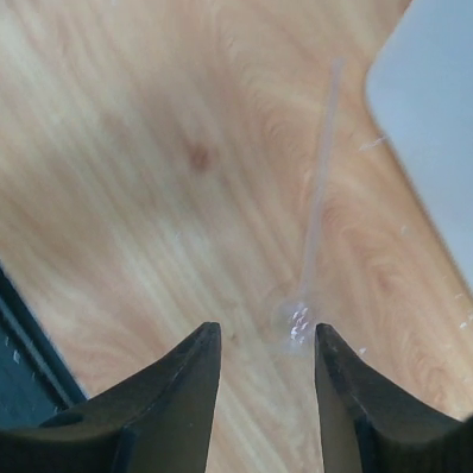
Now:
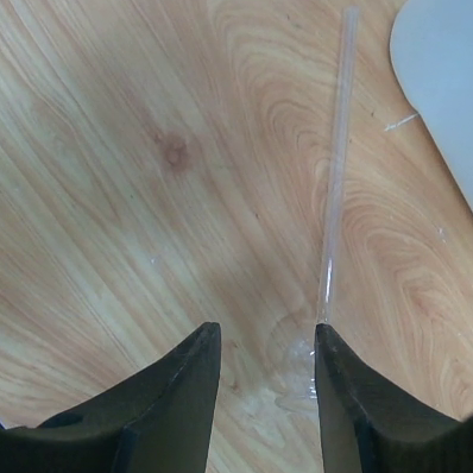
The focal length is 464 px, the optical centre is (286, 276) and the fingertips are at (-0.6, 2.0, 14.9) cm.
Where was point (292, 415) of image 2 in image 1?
[277, 362]
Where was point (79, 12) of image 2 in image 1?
[136, 55]
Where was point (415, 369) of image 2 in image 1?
[379, 337]
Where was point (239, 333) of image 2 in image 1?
[240, 295]
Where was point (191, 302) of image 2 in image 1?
[205, 268]
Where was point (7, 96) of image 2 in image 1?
[83, 111]
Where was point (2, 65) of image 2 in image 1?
[81, 90]
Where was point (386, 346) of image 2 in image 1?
[356, 317]
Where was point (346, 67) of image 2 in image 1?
[331, 102]
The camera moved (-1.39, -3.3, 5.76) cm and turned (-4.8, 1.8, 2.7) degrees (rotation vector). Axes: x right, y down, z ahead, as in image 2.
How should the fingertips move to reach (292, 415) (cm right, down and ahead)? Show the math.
Same point in image 1: (277, 362)
Lens distortion: small
With the camera's turn undone = (277, 362) rotated by (4.8, -1.8, -2.7) degrees = (266, 323)
Parallax in y = 323 − 415 = -92 px
Pixels from centre = 323 − 276 = 47 px
Depth = (focal length × move down − pixels from centre × move ahead) / parallax = (464 × (-3.3) − 47 × 5.76) / (-92) = (-1531.2 − 270.72) / (-92) = -1801.92 / (-92) = 19.6 cm
Right of the camera = (x − centre x) × depth / focal length = (292 − 286) × 19.6 / 464 = 0.3 cm
Down from the camera = (y − centre y) × depth / focal length = (415 − 276) × 19.6 / 464 = 5.9 cm
Offset = (right, down, depth) − fingertips = (0.3, 5.9, 19.6) − (-0.6, 2.0, 14.9) = (0.9, 3.9, 4.7) cm
Would the fingertips close on that exact spot? no
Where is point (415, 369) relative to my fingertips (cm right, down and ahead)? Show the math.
Same point in image 1: (379, 337)
Lens distortion: small
With the camera's turn undone = (379, 337) rotated by (4.8, -1.8, -2.7) degrees = (365, 294)
Parallax in y = 294 − 369 = -75 px
Pixels from centre = 294 − 276 = 18 px
Depth = (focal length × move down − pixels from centre × move ahead) / parallax = (464 × (-3.3) − 18 × 5.76) / (-75) = (-1531.2 − 103.68) / (-75) = -1634.88 / (-75) = 21.8 cm
Right of the camera = (x − centre x) × depth / focal length = (415 − 286) × 21.8 / 464 = 6.1 cm
Down from the camera = (y − centre y) × depth / focal length = (369 − 276) × 21.8 / 464 = 4.4 cm
Offset = (right, down, depth) − fingertips = (6.1, 4.4, 21.8) − (-0.6, 2.0, 14.9) = (6.7, 2.4, 6.9) cm
Would the fingertips close on that exact spot? no
